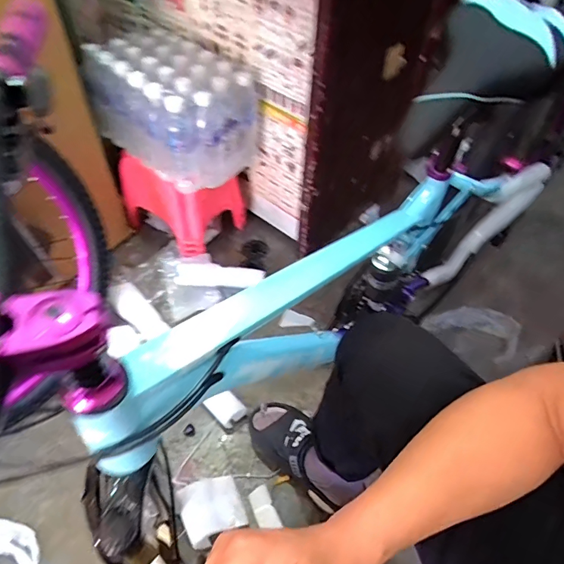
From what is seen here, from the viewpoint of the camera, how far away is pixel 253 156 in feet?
3.695

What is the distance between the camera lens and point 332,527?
0.301 metres

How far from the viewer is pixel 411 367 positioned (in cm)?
43.9

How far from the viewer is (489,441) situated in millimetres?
339

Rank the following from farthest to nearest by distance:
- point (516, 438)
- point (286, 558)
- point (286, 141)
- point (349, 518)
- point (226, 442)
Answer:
1. point (286, 141)
2. point (226, 442)
3. point (516, 438)
4. point (349, 518)
5. point (286, 558)

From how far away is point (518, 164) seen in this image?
992 mm

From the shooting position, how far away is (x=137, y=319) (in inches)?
40.31

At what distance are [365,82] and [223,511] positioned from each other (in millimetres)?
883

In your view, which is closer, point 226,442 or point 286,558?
point 286,558

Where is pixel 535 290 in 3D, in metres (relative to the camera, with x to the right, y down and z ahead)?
(0.778, 0.028, 1.313)

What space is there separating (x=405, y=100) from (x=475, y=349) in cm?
61.0

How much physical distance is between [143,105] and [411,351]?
765mm

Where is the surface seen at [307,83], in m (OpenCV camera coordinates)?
(0.051, -0.398, 0.875)

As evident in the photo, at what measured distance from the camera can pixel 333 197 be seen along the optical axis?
118.6 centimetres

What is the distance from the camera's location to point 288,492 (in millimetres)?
836

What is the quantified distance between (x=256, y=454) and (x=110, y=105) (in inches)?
33.85

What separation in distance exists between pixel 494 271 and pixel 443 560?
962mm

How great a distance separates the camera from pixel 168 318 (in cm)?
105.6

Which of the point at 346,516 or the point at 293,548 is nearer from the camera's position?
the point at 293,548

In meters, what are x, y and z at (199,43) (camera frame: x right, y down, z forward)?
(-0.195, -0.566, 1.046)

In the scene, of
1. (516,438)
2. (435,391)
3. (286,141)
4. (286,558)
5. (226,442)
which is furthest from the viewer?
(286,141)

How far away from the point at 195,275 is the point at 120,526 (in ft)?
2.532

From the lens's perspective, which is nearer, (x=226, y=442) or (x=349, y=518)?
(x=349, y=518)
